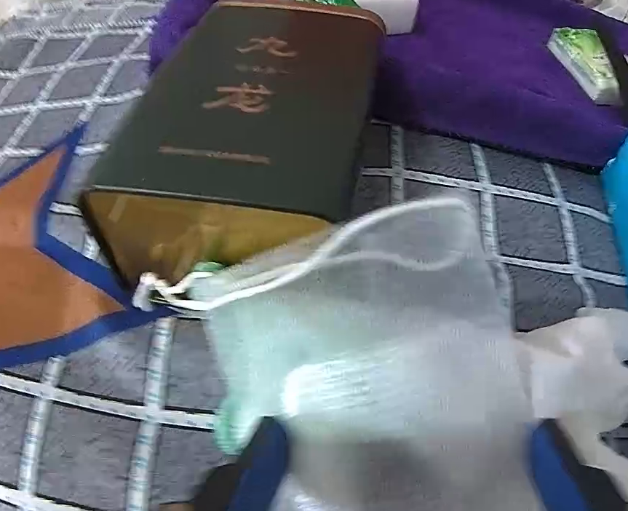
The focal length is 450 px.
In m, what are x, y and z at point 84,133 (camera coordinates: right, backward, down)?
(-0.122, -0.206, -0.065)

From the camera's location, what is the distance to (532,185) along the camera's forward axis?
8.12 inches

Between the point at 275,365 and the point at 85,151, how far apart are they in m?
0.162

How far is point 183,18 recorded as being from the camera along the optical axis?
0.196 m

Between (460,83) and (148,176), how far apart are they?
15.1cm

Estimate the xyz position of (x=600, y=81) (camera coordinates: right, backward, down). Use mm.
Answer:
(191, -251, -131)

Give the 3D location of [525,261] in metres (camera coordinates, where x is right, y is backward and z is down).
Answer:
(0.092, -0.180, 0.001)

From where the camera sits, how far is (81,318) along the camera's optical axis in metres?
0.153

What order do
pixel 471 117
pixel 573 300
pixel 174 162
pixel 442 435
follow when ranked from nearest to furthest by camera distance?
pixel 442 435 → pixel 174 162 → pixel 573 300 → pixel 471 117

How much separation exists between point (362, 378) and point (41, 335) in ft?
0.417

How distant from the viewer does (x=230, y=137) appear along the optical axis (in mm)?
120

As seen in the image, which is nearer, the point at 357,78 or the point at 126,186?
the point at 126,186

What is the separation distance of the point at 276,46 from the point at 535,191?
0.144 m

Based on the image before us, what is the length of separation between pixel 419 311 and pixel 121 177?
8.5cm

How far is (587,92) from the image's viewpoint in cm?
26.6

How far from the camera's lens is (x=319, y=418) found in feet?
0.316

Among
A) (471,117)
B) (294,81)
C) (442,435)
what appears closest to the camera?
(442,435)

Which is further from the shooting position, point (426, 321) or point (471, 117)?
point (471, 117)

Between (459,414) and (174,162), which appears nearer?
(459,414)

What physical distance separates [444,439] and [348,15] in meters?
0.162

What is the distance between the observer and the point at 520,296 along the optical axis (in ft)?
0.557

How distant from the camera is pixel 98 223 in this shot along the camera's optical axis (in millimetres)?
124

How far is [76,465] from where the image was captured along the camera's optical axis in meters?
0.122
